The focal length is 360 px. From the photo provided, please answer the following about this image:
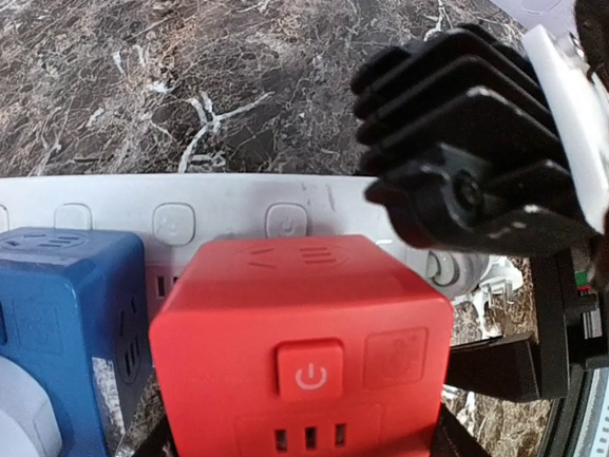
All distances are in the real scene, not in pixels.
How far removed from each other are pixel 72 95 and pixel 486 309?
323mm

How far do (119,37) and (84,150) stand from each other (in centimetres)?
9.8

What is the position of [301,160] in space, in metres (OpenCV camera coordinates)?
(-0.002, -0.043, 0.227)

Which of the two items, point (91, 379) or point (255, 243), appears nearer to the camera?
point (91, 379)

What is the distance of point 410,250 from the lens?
0.154 meters

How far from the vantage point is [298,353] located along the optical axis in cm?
6.5

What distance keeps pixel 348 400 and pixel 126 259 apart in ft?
0.255

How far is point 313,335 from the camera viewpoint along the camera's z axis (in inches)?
2.61

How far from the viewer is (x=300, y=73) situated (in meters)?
0.250

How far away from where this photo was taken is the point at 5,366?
0.061m

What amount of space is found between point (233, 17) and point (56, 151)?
0.552 feet

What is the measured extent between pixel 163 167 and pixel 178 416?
0.166 meters

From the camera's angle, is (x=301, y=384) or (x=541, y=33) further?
(x=301, y=384)

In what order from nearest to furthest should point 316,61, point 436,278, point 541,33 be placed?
1. point 541,33
2. point 436,278
3. point 316,61

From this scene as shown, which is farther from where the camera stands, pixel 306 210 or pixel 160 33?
pixel 160 33

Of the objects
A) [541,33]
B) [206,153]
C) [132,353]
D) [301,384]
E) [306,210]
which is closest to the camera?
[541,33]

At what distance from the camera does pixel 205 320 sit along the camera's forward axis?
0.209 ft

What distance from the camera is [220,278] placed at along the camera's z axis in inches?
3.22

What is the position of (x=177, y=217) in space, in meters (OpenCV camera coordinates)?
(-0.046, -0.004, 0.127)

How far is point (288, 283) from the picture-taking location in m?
0.079

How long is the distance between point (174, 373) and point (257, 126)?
188mm

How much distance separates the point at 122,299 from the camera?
0.099 metres

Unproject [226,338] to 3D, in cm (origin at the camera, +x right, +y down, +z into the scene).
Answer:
(-1.5, 2.0, 6.5)
